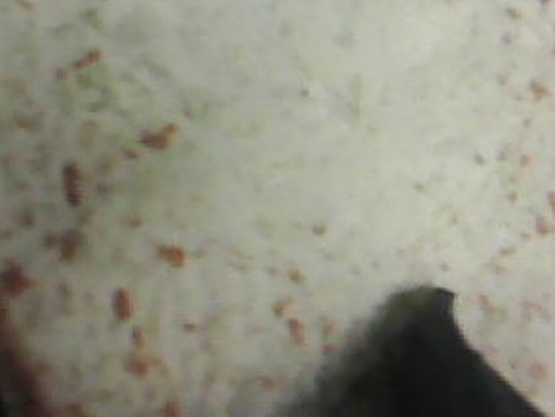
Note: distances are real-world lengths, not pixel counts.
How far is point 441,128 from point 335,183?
1.8cm

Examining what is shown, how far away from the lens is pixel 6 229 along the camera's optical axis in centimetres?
11.0

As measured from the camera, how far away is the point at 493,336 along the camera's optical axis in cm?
12.9

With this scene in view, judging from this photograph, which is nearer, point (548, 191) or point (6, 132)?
point (6, 132)

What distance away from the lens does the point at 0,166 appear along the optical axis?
0.364ft

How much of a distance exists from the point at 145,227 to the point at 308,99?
0.027m

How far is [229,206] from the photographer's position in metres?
0.116

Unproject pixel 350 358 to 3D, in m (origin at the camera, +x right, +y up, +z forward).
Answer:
(0.009, -0.019, 0.120)

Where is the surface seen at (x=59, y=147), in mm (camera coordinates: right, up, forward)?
(-27, 7, 113)

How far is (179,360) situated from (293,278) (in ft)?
0.058

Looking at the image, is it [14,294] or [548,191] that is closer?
[14,294]

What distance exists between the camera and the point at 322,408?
0.390ft

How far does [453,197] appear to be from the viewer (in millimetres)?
127

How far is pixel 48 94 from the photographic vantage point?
4.45 inches

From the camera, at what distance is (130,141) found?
11.5 centimetres

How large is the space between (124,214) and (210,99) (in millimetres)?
18

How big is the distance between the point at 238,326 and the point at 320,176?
0.022m

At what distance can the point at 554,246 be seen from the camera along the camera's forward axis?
133mm

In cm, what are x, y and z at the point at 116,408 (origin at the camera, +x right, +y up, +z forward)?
(-1.9, -2.4, 11.1)

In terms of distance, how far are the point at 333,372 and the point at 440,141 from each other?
3.4 centimetres
